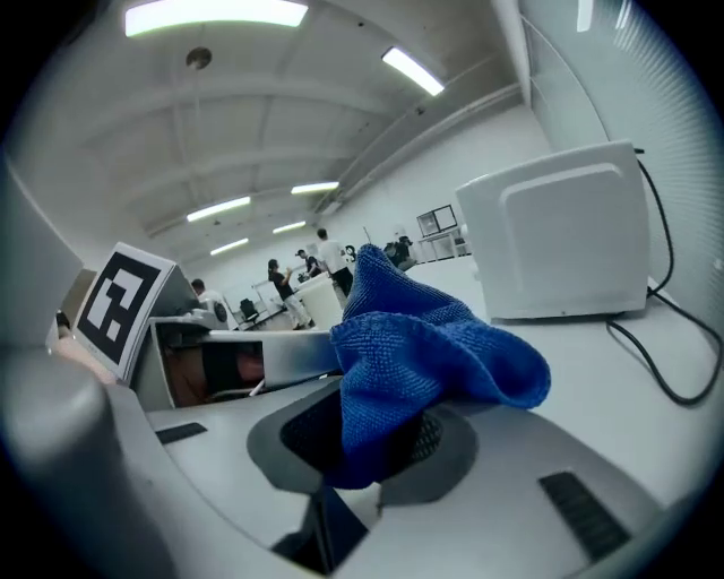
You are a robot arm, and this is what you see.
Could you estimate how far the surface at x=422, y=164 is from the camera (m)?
Roughly 3.10 m
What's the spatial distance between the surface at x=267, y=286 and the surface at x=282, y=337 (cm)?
Roughly 567 cm
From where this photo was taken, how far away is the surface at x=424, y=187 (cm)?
Roughly 329 cm
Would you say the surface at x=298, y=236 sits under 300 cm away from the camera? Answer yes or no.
No
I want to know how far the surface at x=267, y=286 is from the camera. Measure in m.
Roughly 4.87 m
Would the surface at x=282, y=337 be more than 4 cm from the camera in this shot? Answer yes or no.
Yes
